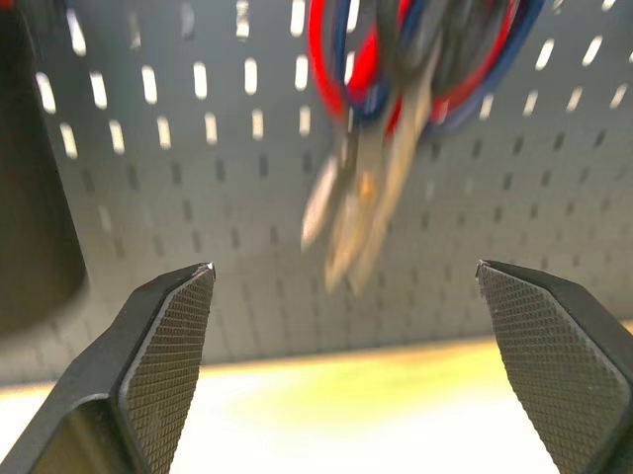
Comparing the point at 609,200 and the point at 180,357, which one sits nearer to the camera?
the point at 180,357

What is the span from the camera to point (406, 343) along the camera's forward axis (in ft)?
1.027

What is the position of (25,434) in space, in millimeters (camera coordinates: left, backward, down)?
(41, -54, 27)

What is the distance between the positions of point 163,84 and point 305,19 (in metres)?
0.068

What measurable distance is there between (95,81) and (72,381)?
0.510ft

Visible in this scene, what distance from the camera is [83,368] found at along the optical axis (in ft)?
0.200

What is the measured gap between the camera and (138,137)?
18.8 centimetres

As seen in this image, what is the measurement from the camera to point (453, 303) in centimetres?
28.7

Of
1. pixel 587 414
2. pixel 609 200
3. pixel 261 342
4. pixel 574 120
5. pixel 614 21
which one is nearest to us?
pixel 587 414

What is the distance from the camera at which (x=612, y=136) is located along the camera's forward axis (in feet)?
0.671

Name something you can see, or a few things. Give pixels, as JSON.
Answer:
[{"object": "blurred scissor blades", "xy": [360, 212]}]

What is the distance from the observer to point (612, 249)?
0.856ft

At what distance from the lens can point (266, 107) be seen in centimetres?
18.1

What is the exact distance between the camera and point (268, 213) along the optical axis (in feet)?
0.733

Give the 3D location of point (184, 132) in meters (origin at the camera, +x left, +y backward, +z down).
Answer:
(0.064, -0.188, -0.053)

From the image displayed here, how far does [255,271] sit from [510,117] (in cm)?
17.0

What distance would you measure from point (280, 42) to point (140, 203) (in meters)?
0.115

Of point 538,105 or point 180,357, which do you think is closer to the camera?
point 180,357
